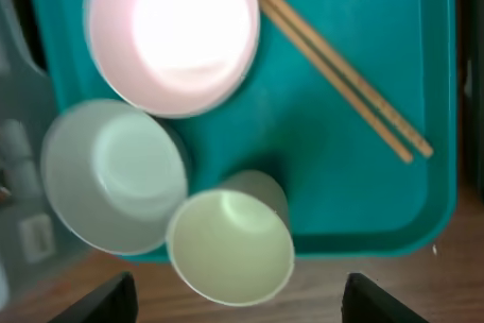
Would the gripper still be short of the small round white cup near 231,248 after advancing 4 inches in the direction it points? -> yes
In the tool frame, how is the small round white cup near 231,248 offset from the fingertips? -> 0.2 inches left, 3.4 inches down, 5.0 inches forward
